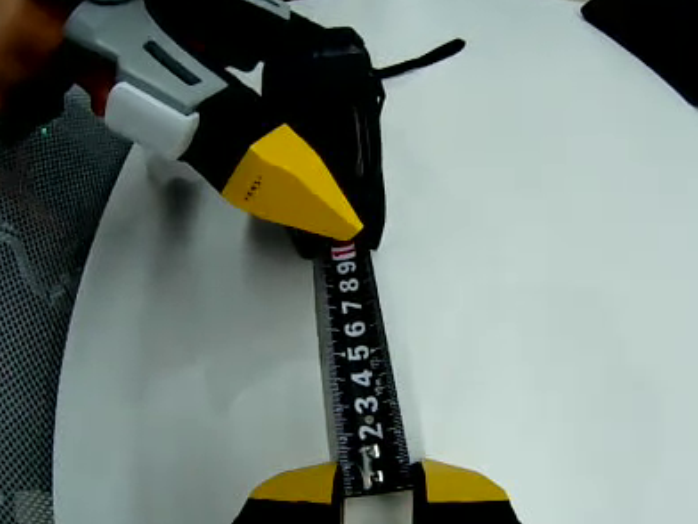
[request] How far back from the lens is the spot at <399, 352> (centimeters)?
[reply] 15.0 cm
[request] Estimate the distance between the camera and the spot at <399, 90>. In centimeters, please.
[reply] 24.5 cm
[request] Need to know if the spot at <104, 430> is further from the camera than the spot at <127, 223>. Write 1 for yes and 0 for no.
[reply] 0
[request] At what distance from the camera does the spot at <513, 437> appear (centimeters)?
[reply] 12.4 cm
[request] delta depth the spot at <86, 380> vs the spot at <355, 398> (centimeters)?
[reply] 3.6 cm
[request] What's the as-the-crow-flies distance from the spot at <399, 90> to the spot at <513, 437> (centimeters)?
[reply] 22.6 cm
[request] Using depth, how far is the spot at <127, 223> from the spot at <355, 398> (centimeters)?
[reply] 18.5 cm
